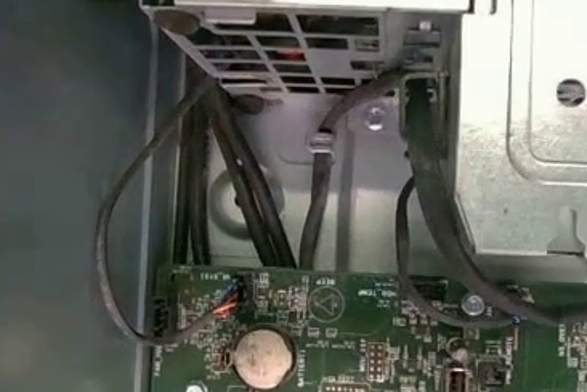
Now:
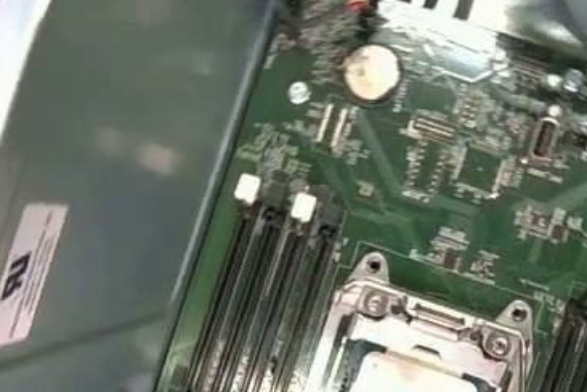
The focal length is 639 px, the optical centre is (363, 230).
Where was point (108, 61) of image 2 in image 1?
out of view
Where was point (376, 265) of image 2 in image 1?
out of view
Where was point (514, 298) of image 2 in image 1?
out of view
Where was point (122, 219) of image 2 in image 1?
out of view
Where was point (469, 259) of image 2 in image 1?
out of view
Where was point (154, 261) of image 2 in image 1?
out of view
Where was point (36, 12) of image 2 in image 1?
out of view
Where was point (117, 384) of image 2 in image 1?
out of view
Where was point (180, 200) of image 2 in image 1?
out of view
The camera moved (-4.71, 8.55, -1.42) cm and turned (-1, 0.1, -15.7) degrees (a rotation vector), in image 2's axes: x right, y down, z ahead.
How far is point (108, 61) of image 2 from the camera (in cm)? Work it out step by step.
In image 1: out of view, so can't triangulate
Depth by eye ~ 13.0 cm
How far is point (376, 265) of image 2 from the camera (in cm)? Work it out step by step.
In image 1: out of view, so can't triangulate
Depth by eye ~ 23.6 cm
